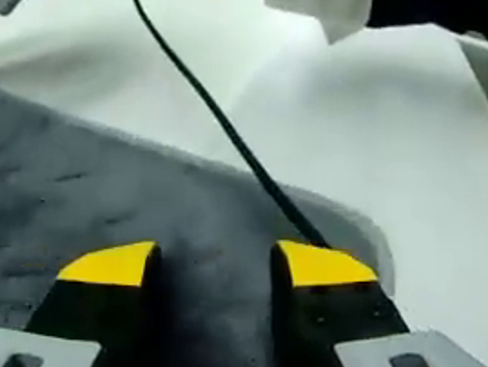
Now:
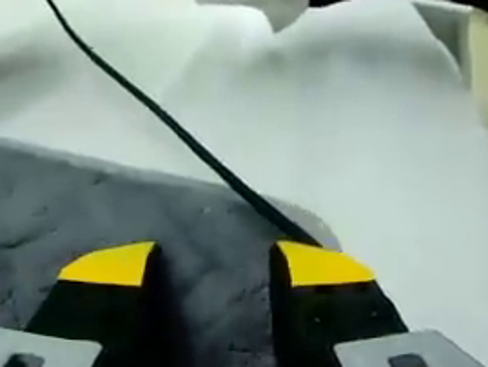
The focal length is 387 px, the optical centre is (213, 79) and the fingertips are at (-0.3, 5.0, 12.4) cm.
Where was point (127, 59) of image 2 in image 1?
[192, 52]
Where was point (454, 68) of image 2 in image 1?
[486, 103]
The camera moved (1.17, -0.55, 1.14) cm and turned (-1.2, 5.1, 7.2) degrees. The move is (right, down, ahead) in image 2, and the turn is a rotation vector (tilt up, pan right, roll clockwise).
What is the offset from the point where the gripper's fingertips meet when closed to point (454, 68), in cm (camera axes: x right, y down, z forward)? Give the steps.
Same point in image 1: (486, 103)
Lens distortion: too large to triangulate
Depth ~ 28.1 cm
Right of the camera ~ 20.4 cm
Down from the camera ~ -0.9 cm
Offset = (right, down, depth) - fingertips = (20.4, -0.9, 28.1) - (-0.3, 5.0, 12.4) = (20.7, -5.9, 15.7) cm
If I closed now, would that point be between the fingertips? no
